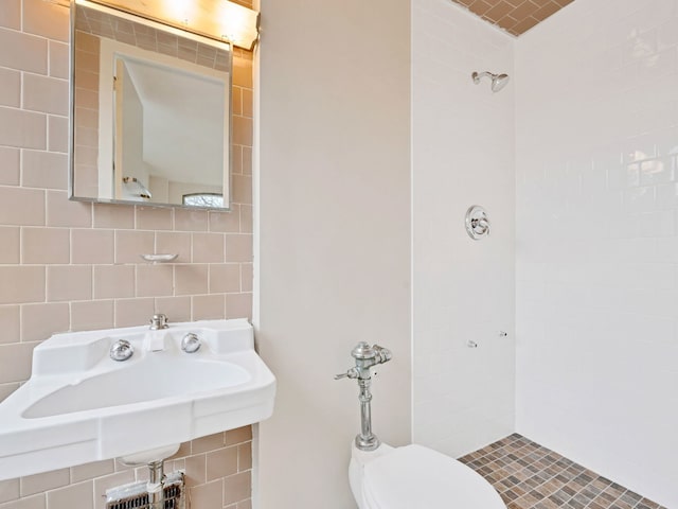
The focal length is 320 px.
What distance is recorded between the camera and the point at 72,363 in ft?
3.02

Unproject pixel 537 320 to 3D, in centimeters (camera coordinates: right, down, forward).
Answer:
(110, 37, 178)

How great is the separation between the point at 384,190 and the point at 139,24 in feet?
3.42

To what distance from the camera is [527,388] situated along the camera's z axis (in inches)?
71.6

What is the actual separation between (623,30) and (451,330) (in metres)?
1.59

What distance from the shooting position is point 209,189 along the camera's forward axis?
115 centimetres

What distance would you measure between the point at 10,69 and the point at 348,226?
113 centimetres

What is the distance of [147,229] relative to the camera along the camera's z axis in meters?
1.08

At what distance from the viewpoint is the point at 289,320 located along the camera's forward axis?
122cm

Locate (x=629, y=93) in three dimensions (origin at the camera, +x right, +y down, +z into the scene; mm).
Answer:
(1306, -721, 1448)

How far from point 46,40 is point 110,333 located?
0.89 meters

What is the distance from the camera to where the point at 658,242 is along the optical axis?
1.36 m

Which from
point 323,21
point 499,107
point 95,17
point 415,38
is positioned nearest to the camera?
point 95,17

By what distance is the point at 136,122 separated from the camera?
1061 millimetres

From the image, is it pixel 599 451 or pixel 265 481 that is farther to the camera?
pixel 599 451

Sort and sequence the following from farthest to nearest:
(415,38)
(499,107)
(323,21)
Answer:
(499,107) → (415,38) → (323,21)

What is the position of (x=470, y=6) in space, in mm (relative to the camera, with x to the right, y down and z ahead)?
(683, -1281, 1671)

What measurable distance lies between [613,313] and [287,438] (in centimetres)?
154

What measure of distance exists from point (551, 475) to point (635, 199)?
1316 mm

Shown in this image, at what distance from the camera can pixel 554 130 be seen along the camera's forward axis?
1.72 m

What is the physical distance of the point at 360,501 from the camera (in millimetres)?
1147

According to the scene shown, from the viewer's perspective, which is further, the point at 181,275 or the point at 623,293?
the point at 623,293

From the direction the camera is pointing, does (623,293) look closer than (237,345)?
No
